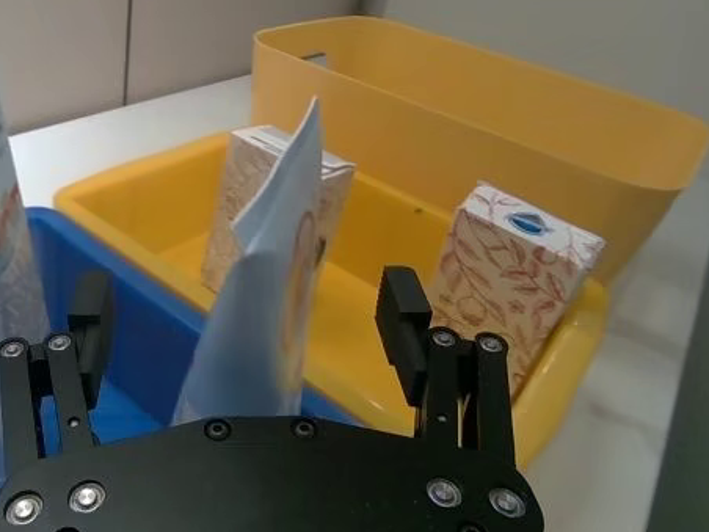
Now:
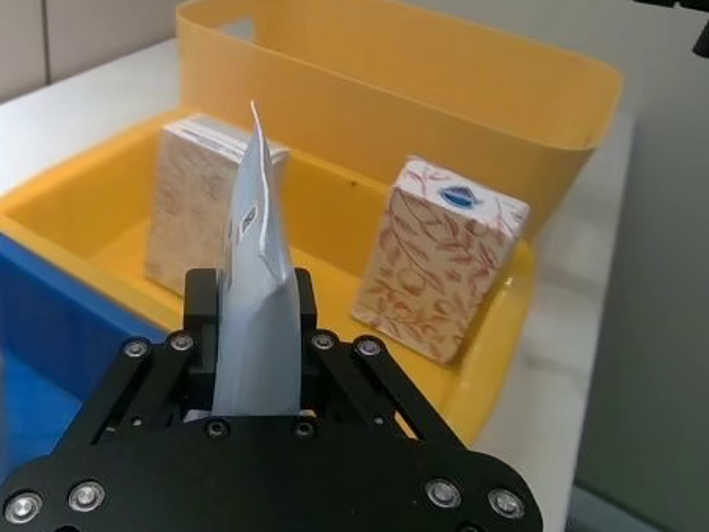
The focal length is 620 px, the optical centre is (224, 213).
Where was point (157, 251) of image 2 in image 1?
[212, 258]
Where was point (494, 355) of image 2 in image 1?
[558, 384]
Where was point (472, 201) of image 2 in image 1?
[542, 229]
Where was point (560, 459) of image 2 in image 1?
[628, 519]
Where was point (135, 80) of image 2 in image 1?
[208, 108]
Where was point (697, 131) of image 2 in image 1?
out of view
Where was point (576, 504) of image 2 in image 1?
out of view
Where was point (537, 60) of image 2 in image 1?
[620, 110]
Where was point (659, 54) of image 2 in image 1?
out of view
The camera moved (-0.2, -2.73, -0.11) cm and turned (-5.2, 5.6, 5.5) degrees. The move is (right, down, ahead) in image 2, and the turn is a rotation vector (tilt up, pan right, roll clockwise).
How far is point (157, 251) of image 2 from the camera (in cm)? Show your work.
In image 1: (212, 258)
Lens distortion: small
With the camera's turn undone = (212, 258) rotated by (5.2, -5.6, -5.5) degrees = (153, 206)
Shift in y = 206 - 251 = -45 px
Pixels from centre = 206 - 213 = -7 px
Depth = (focal length * move down - pixels from centre * move ahead) / shift = (620 * (-2.73) - (-7) * (-0.11)) / (-45) = (-1692.6 - 0.77) / (-45) = -1693.37 / (-45) = 37.6 cm
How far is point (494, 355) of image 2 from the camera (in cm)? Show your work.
In image 1: (558, 384)
Lens distortion: small
With the camera's turn undone = (558, 384) rotated by (5.2, -5.6, -5.5) degrees = (490, 291)
Shift in y = 291 - 355 = -64 px
Pixels from centre = 291 - 213 = 78 px
Depth = (focal length * move down - pixels from centre * move ahead) / shift = (620 * (-2.73) - 78 * (-0.11)) / (-64) = (-1692.6 - (-8.58)) / (-64) = -1684.02 / (-64) = 26.3 cm
